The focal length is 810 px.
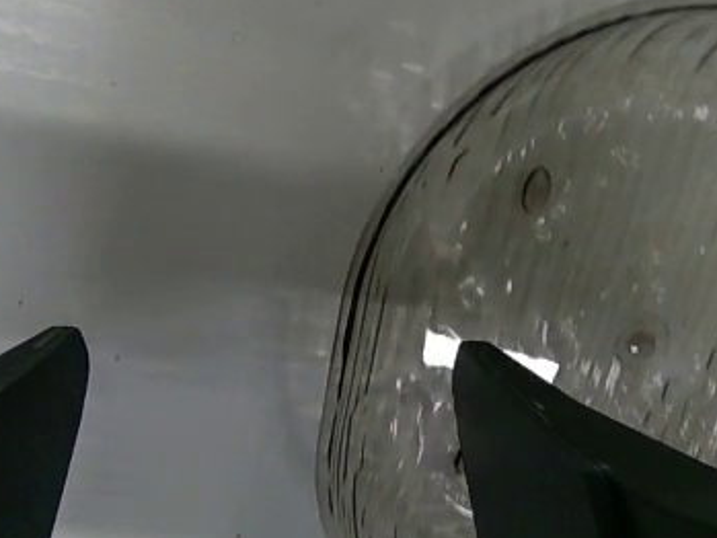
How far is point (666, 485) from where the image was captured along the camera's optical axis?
3.25 inches

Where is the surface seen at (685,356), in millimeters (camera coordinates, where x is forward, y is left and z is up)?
(181, -71, -19)

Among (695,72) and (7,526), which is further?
(695,72)

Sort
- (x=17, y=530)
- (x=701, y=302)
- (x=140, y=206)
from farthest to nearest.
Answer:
1. (x=701, y=302)
2. (x=140, y=206)
3. (x=17, y=530)

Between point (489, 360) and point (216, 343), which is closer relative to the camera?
point (489, 360)

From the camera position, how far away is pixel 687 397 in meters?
0.186

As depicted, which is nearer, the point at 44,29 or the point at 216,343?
the point at 44,29

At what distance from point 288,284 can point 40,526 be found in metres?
0.061

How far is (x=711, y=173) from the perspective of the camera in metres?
0.165

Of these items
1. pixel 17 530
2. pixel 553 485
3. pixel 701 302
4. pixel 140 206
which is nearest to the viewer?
pixel 553 485

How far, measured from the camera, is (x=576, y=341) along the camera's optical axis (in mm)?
174

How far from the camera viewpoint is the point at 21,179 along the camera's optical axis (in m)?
0.138

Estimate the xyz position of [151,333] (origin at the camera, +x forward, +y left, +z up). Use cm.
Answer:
(15.4, 4.0, -1.3)

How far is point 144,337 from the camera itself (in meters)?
0.154

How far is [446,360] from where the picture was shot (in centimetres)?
16.9

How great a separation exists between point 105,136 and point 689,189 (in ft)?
0.371

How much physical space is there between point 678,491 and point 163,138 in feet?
0.325

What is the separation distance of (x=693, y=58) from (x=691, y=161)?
2.0cm

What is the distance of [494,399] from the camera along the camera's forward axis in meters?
0.123

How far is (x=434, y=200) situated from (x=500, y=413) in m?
0.050

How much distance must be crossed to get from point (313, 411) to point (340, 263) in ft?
0.109

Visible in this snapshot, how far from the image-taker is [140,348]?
155 millimetres

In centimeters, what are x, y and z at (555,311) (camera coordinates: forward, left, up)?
(17.0, -4.0, -0.9)
